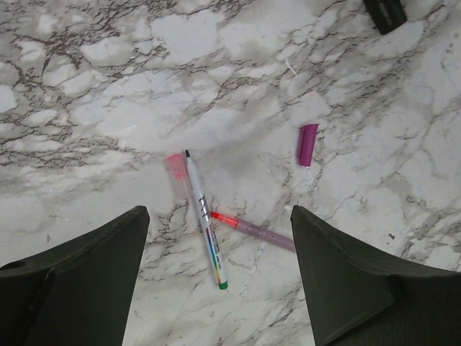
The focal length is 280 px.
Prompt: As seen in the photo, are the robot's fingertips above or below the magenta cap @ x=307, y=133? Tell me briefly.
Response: In the photo, the robot's fingertips are below the magenta cap @ x=307, y=133.

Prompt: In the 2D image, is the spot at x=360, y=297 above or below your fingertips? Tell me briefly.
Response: The spot at x=360, y=297 appears below the fingertips in the 2D image.

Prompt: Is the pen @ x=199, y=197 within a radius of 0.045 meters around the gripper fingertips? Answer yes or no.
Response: No.

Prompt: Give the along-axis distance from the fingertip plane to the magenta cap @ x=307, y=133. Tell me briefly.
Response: That'd be 0.124 meters.

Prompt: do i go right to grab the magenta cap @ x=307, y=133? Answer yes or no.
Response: Yes.

